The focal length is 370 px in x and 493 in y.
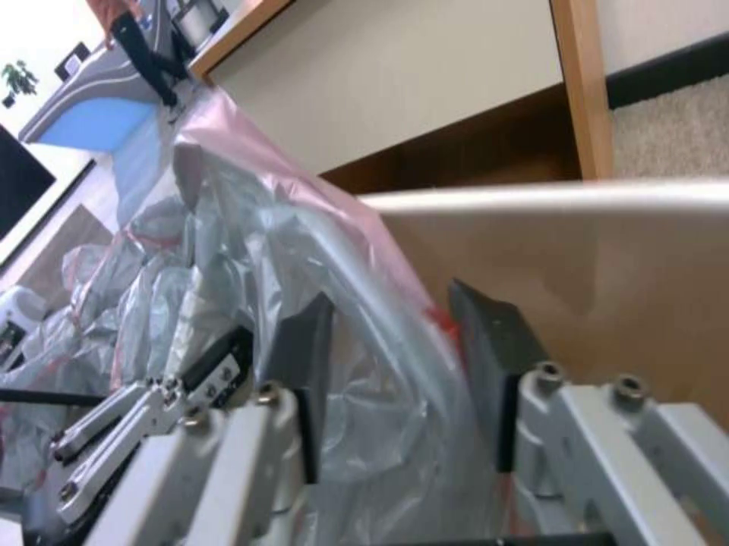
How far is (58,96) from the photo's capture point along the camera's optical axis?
468.2cm

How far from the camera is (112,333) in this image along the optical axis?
1.024m

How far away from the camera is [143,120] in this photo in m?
5.108

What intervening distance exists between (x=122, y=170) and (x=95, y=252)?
345.3 centimetres

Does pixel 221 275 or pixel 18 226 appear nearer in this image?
pixel 221 275

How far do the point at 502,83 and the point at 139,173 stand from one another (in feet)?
14.132

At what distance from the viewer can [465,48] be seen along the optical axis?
0.329 metres

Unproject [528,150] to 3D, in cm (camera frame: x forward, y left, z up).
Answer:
(62.0, -27.3, 15.8)

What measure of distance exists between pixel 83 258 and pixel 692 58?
6.296ft

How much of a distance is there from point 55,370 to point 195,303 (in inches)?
46.76

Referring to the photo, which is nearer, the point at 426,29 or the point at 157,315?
the point at 426,29

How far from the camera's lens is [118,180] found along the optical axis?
13.869 ft

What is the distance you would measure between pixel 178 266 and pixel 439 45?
3.181 feet

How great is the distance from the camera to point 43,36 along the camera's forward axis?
14.852ft

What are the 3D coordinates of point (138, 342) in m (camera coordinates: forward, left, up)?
(0.927, 0.567, -0.125)

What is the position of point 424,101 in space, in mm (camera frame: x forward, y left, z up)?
(376, -60, 133)

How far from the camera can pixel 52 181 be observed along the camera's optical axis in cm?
520.0

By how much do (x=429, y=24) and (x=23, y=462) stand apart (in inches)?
55.45

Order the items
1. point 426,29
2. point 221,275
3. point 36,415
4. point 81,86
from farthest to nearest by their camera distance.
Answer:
point 81,86 → point 36,415 → point 426,29 → point 221,275

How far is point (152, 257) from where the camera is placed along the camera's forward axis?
1146 millimetres

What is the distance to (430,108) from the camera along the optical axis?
0.378 m

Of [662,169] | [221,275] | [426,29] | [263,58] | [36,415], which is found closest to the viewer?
[221,275]

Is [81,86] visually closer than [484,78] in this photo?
No
